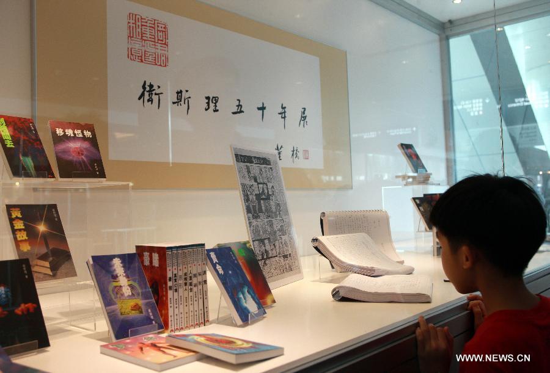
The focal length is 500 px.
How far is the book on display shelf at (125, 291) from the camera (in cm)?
129.8
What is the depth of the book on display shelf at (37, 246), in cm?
145.0
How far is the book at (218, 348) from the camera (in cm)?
107.3
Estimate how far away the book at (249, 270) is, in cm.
166.5
